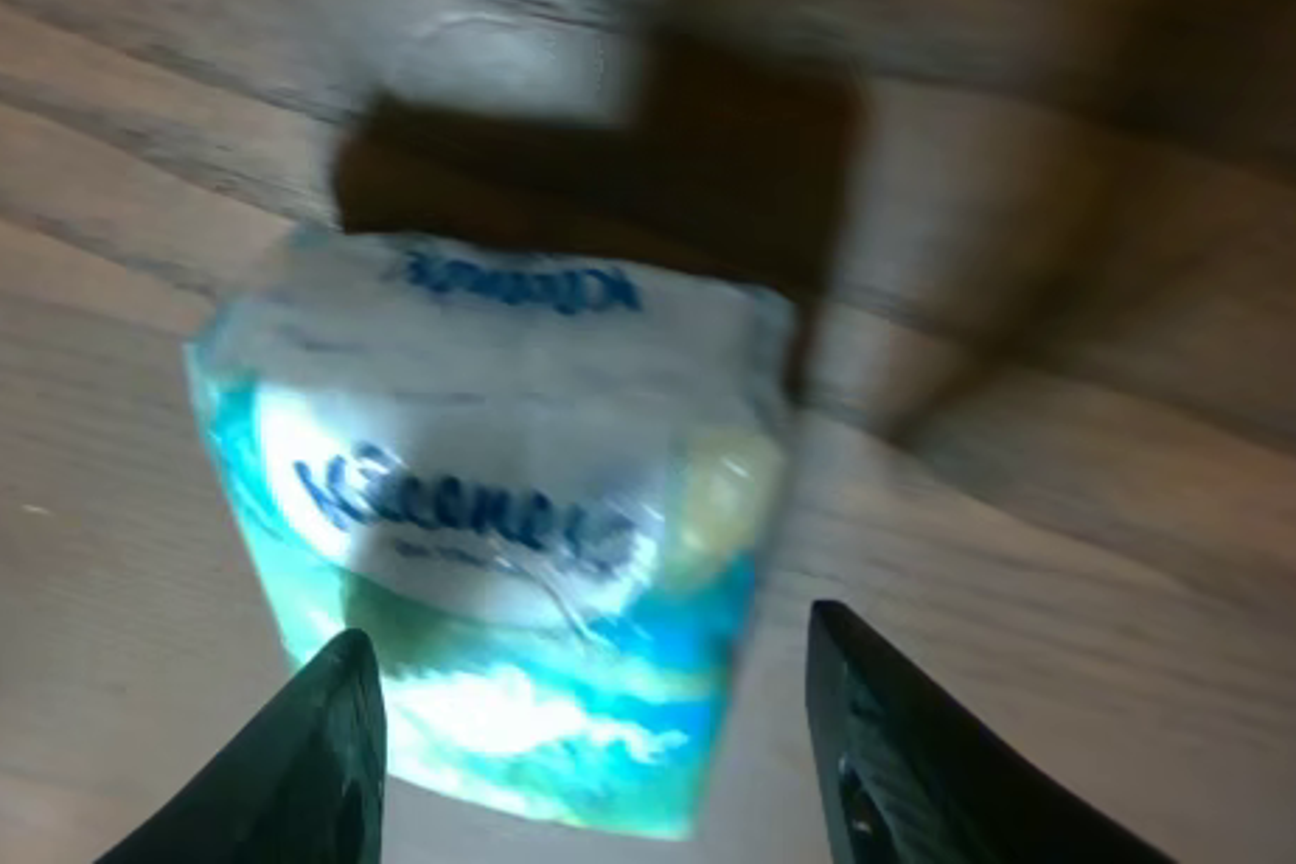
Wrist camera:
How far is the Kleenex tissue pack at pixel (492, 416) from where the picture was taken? That's 7.7 cm.
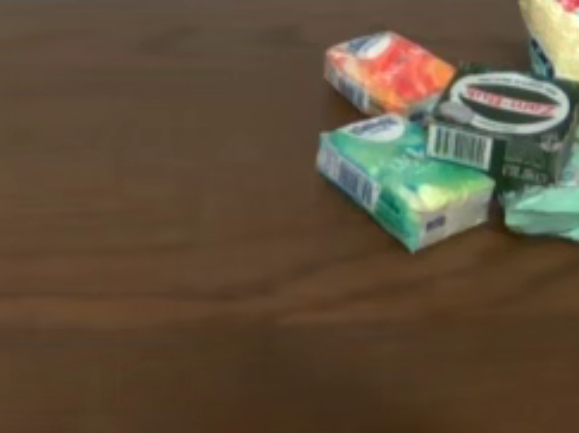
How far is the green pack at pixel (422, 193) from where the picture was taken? That's 35.7 cm.
